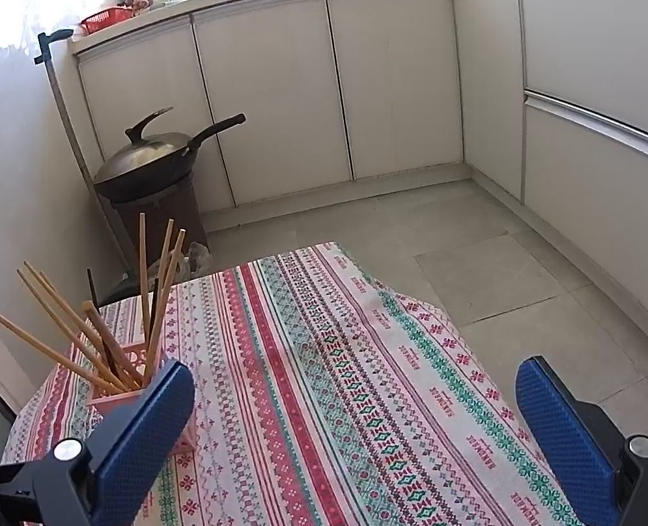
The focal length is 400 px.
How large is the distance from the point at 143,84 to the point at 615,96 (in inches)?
47.91

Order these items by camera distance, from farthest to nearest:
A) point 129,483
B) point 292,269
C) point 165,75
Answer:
point 165,75
point 292,269
point 129,483

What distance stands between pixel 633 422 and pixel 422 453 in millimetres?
484

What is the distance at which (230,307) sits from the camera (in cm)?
54.7

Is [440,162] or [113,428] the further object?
[440,162]

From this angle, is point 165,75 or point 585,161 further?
point 165,75

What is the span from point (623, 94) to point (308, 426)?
0.720 m

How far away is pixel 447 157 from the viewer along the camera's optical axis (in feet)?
4.309

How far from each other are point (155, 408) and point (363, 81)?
1.218m

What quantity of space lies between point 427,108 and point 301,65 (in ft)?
1.416

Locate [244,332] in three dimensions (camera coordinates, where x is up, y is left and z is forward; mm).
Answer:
(-88, 100, 494)

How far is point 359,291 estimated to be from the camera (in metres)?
0.521

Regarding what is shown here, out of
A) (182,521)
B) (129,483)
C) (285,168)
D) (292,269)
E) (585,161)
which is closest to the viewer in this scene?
(129,483)

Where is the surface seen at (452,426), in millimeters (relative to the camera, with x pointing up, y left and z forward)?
(-152, -116, 336)

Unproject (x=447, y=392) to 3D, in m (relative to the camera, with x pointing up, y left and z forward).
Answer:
(-0.129, -0.121, 0.371)

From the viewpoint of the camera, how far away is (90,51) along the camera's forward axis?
0.958 metres

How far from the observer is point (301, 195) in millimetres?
1328

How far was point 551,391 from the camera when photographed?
88 millimetres

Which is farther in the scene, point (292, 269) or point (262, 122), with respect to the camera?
point (262, 122)

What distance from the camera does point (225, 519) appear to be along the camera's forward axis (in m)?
0.294

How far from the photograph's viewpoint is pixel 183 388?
0.336 feet

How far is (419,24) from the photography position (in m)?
1.058

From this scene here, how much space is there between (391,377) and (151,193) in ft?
2.639
